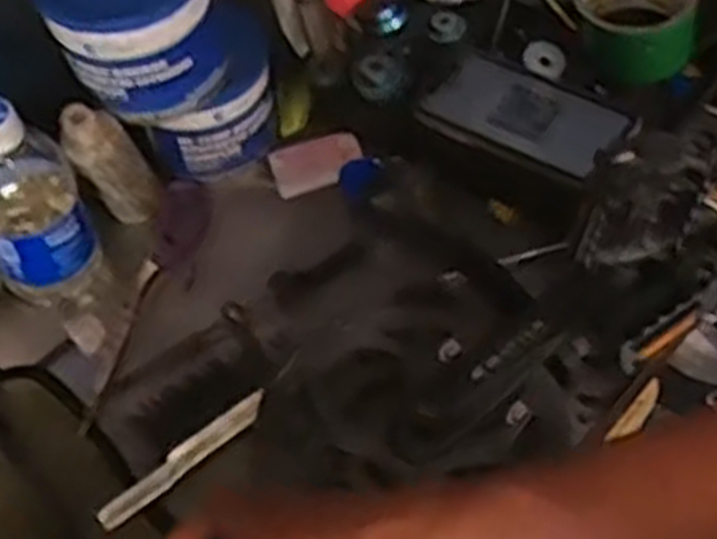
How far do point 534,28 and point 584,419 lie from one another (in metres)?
0.31

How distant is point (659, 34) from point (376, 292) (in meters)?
0.27

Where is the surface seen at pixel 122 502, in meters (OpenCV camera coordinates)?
(-0.137, 0.137, 0.658)

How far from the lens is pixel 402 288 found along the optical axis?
2.431 ft

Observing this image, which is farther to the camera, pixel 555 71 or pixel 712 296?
pixel 555 71

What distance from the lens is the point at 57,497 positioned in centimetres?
66.7

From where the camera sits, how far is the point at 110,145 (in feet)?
2.32

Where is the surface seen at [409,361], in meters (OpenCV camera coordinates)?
(0.032, 0.056, 0.660)

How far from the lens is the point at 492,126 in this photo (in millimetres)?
728

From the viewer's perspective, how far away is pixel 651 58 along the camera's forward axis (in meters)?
0.73

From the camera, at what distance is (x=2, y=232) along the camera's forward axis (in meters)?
0.68

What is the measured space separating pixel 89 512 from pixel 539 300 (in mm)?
299

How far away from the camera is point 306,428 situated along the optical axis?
0.62 metres

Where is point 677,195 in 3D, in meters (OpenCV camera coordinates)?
(0.190, -0.044, 0.618)

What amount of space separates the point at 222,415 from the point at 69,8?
259 millimetres

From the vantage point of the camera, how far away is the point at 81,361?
727 mm

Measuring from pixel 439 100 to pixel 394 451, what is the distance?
0.861 ft

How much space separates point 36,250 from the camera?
686mm

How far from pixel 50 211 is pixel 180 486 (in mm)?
213
